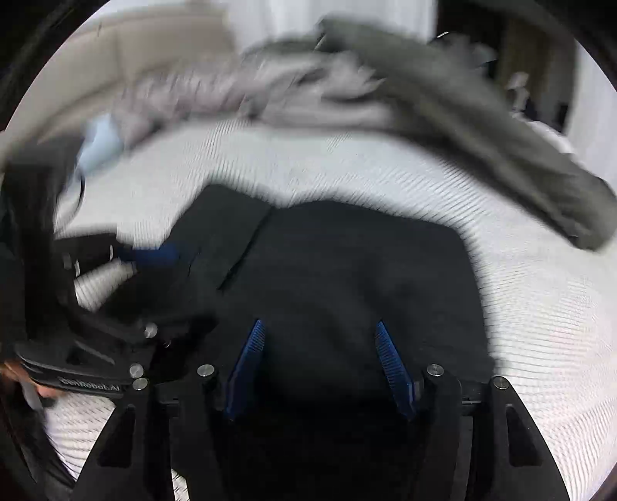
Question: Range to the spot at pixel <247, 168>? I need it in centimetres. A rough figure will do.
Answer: about 39 centimetres

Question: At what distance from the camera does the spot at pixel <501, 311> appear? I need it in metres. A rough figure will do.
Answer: about 0.19 metres

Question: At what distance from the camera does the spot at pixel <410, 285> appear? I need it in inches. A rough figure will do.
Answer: about 7 inches

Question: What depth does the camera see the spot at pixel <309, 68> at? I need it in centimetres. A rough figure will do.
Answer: about 43 centimetres

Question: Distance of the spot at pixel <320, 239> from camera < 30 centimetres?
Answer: yes

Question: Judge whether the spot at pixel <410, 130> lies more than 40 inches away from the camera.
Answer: no

